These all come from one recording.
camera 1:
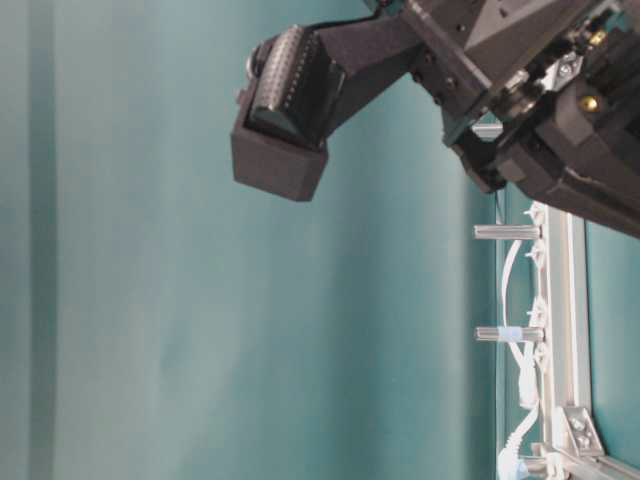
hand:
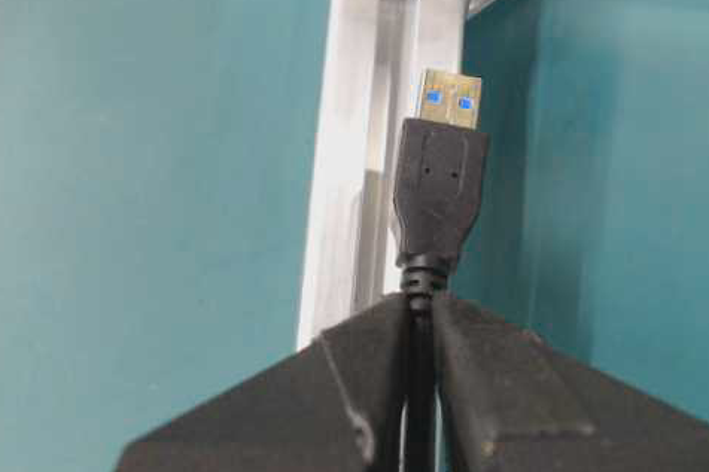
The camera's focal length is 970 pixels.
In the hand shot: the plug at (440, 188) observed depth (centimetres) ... 16.3
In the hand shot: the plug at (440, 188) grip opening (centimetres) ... 1.5
